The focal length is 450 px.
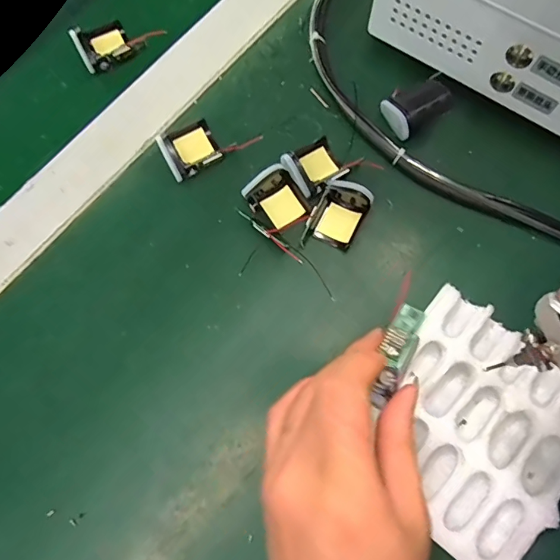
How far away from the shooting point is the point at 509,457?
0.923 ft

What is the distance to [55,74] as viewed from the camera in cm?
38.1

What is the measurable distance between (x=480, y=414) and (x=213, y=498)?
0.176 m

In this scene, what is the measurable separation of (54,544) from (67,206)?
22.5 cm

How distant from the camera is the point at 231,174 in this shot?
0.342 m

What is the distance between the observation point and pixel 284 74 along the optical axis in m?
0.369

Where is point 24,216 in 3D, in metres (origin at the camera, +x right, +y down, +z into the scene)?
(-0.189, -0.047, 0.336)

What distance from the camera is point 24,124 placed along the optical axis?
0.372 metres

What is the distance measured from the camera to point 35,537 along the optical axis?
10.92 inches

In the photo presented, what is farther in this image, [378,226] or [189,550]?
[378,226]

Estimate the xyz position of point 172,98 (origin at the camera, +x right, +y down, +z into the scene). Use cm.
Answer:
(-8.5, -14.4, 35.9)

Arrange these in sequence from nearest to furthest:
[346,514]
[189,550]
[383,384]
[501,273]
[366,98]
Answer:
1. [346,514]
2. [383,384]
3. [189,550]
4. [501,273]
5. [366,98]

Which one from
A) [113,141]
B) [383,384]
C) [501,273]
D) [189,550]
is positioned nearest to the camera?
[383,384]

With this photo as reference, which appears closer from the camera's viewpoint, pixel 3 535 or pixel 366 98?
pixel 3 535

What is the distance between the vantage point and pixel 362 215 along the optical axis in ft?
1.077

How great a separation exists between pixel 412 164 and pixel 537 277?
11.8cm

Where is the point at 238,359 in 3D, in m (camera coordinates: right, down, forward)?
(-0.028, 0.054, 0.308)

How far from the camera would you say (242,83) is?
36.8 centimetres

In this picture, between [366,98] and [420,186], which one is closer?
[420,186]

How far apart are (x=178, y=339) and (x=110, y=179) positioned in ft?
0.442

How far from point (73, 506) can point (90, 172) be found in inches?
9.13

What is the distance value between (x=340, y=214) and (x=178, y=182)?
123 mm

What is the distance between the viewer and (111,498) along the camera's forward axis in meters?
0.285
